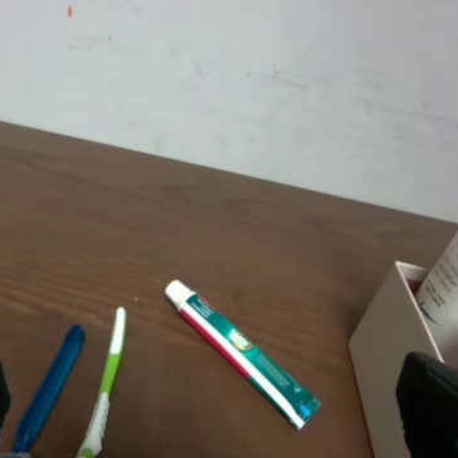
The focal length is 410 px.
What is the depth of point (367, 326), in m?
0.327
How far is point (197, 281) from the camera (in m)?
0.389
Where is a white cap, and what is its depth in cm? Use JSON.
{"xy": [177, 291], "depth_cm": 34.2}
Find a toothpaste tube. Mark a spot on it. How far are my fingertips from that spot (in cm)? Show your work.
Where the fingertips would meet: pixel (188, 376), depth ≈ 9.5 cm
Toothpaste tube: pixel (293, 400), depth ≈ 28.5 cm
Ahead = object depth - fingertip depth = 28.5 - 9.5 = 19.0 cm
Right of the fingertips ≈ 7.0 cm
Down from the fingertips ≈ 8.4 cm
Distance = √(ahead² + right² + down²) = √(19.0² + 7.0² + 8.4²) = 21.9 cm
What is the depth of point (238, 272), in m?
0.413
